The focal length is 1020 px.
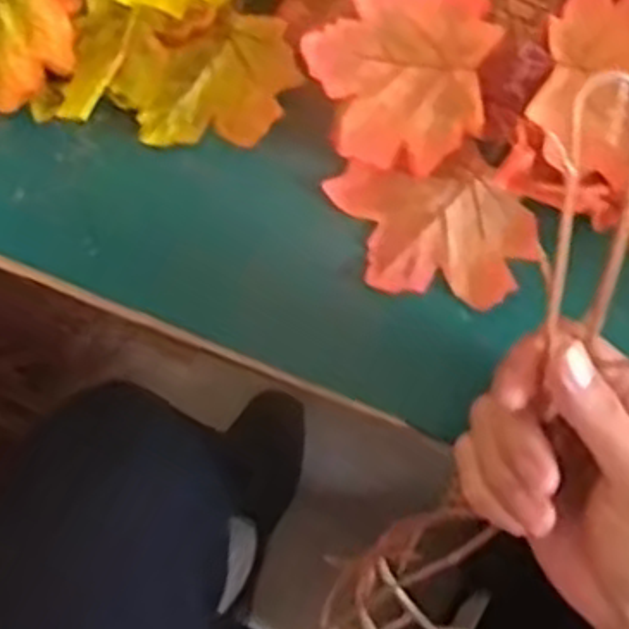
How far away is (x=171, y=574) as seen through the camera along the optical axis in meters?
1.137

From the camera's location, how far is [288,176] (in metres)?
0.477

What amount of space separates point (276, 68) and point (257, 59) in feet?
0.035

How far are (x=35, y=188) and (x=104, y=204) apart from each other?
0.032 meters

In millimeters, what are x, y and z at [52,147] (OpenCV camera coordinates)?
(-122, -78, 472)

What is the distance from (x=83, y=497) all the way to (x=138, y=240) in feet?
2.218

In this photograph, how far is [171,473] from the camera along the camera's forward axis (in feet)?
3.763

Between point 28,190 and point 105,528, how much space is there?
0.724 meters

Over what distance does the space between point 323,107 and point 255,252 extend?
0.076 m

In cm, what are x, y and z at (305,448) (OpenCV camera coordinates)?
(-0.9, 13.8, 109.6)

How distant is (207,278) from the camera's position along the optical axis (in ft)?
1.621

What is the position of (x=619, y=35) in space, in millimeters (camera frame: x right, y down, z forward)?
(139, -127, 453)

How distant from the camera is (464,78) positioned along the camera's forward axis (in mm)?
453

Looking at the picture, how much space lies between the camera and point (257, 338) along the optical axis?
498 mm

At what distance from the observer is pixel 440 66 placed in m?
0.453

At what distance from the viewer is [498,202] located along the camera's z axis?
459mm

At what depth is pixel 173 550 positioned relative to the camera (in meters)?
1.141

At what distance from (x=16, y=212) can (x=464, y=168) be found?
0.687ft
